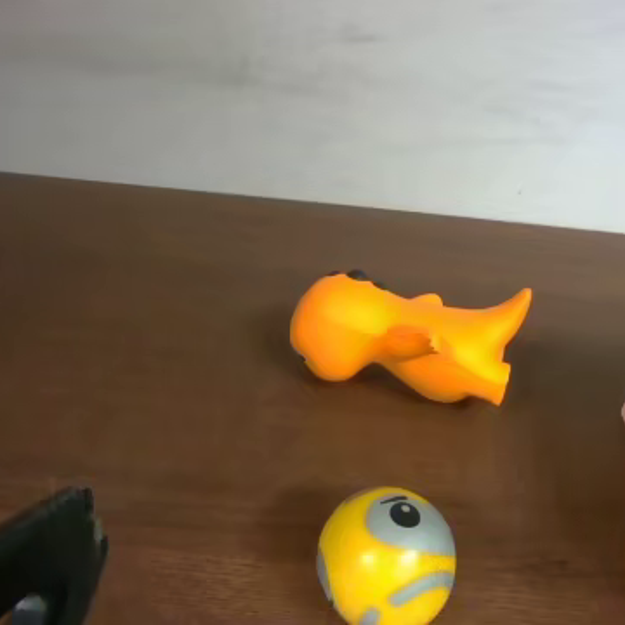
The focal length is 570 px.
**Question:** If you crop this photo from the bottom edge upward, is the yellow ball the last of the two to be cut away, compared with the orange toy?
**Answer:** No

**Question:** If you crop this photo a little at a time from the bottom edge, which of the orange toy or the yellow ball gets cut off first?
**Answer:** The yellow ball

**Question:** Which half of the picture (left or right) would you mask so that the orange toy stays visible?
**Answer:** Left

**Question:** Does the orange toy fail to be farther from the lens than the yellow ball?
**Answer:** No

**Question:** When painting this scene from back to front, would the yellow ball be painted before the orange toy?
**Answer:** No

